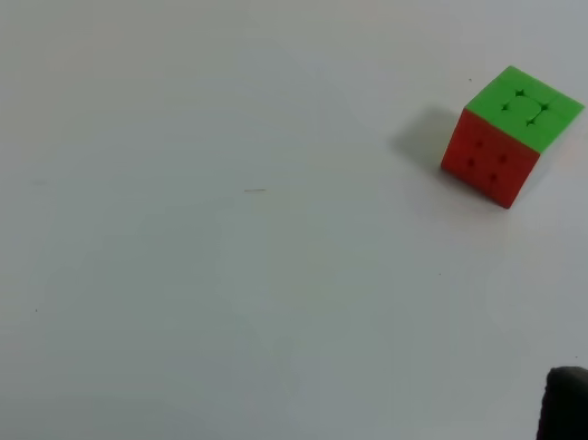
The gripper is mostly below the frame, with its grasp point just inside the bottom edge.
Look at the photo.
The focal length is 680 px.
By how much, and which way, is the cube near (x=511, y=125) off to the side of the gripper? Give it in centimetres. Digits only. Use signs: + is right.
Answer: 16.0
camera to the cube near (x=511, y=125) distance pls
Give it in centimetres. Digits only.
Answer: 40.3
